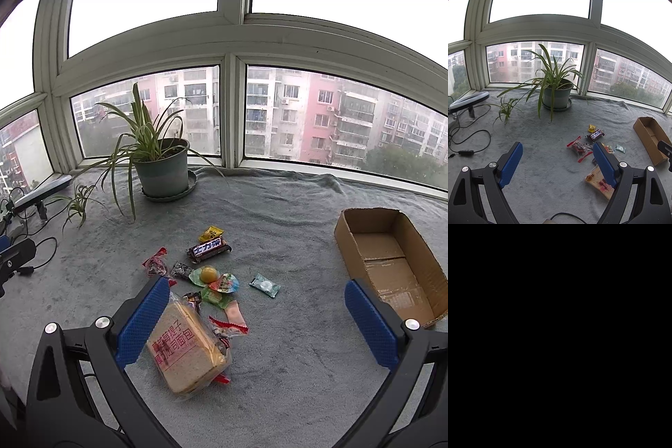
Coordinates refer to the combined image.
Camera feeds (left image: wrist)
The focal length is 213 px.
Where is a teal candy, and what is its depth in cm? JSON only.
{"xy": [265, 285], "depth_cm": 32.9}
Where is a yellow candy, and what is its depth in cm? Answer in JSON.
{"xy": [210, 233], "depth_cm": 40.7}
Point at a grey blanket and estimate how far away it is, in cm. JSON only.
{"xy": [289, 345], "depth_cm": 25.6}
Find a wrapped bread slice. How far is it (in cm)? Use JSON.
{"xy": [187, 348], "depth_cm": 19.3}
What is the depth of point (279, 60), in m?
0.412
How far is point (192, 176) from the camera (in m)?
0.567
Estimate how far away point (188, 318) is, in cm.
21.6
